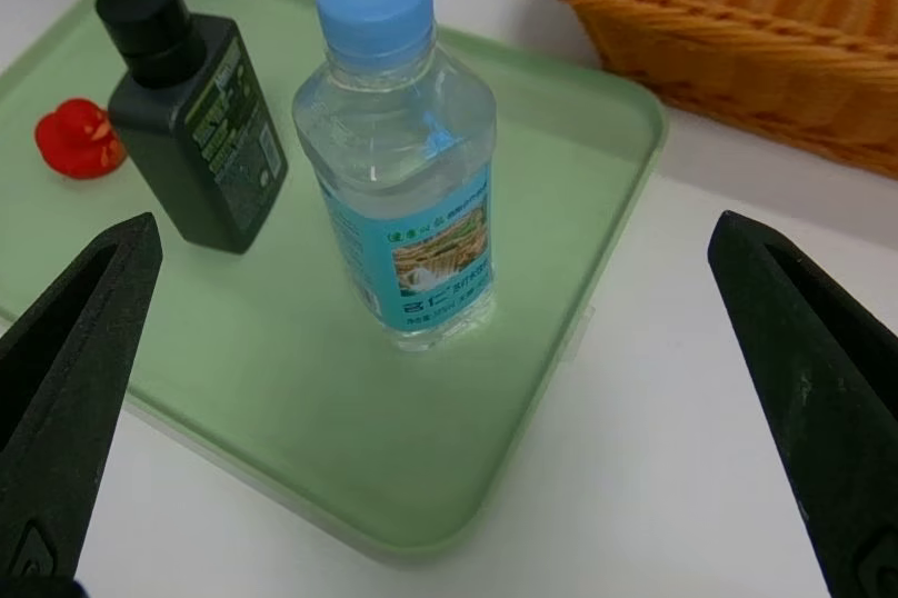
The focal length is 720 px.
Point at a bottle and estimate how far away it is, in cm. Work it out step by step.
Location: (396, 108)
Endpoints: (317, 177), (494, 112)
Size in pixels = √((494 − 317)² + (177 − 112)²) = 189 px
True size ≈ 6.3 cm
Depth = focal length × true size / size in pixels = 720 × 6.3 / 189 = 24.0 cm
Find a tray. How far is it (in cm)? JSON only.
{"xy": [371, 430], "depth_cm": 31.2}
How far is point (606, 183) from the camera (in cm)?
36.2
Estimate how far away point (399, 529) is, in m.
0.289
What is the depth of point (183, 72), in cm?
28.7
